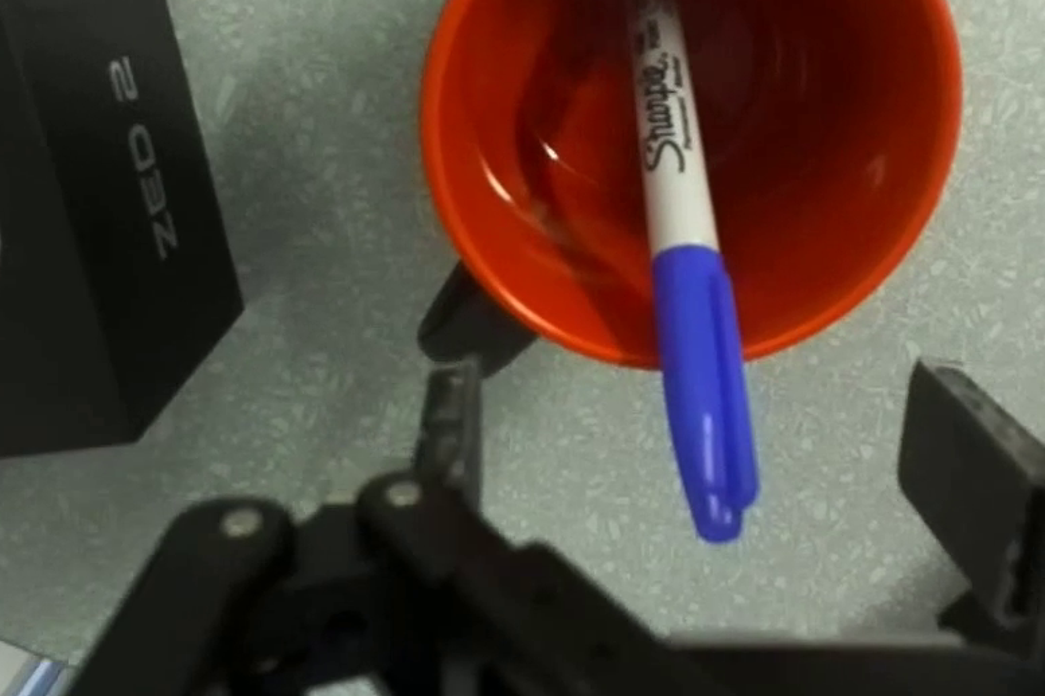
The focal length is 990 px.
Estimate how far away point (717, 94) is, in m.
0.24
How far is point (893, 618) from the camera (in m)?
0.30
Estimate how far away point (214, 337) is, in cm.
24.9
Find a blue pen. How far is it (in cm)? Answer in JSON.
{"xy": [693, 288], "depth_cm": 16.9}
